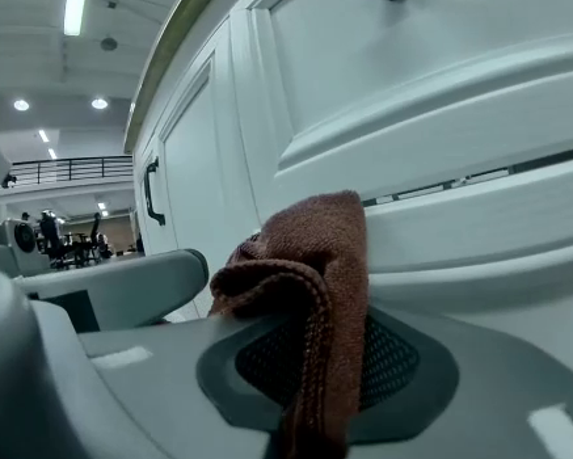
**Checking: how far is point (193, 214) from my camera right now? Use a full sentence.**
By my estimate, point (193, 214) is 26.5 cm from the camera.

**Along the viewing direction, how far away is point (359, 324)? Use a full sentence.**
The camera sees point (359, 324) at a depth of 7.9 cm.

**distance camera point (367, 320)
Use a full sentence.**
The distance from the camera to point (367, 320) is 8.0 cm.

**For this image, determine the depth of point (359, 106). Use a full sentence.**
By my estimate, point (359, 106) is 8.6 cm from the camera.

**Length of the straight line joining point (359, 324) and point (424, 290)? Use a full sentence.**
A straight line from point (359, 324) to point (424, 290) would be 3.7 cm long.

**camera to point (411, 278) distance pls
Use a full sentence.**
Point (411, 278) sits 8.2 cm from the camera.

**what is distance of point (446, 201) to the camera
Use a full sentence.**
Seen from the camera, point (446, 201) lies at a depth of 6.3 cm.

